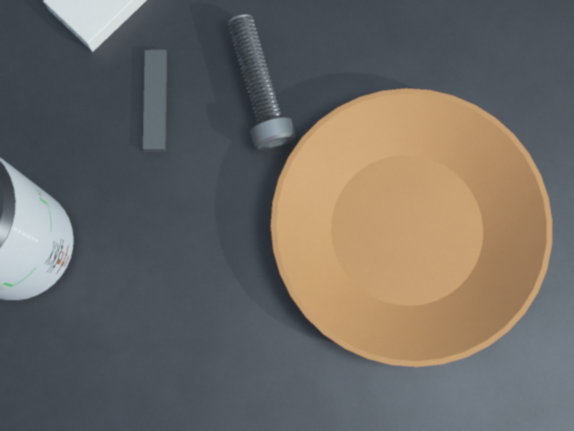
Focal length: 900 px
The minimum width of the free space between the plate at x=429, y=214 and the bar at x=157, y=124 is 7.3 centimetres.
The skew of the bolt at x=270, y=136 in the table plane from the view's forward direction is 17 degrees.
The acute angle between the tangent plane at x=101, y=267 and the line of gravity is 90 degrees.
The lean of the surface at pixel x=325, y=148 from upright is 55 degrees.
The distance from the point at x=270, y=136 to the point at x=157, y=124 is 7.0 centimetres.
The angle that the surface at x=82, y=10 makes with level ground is 0 degrees.
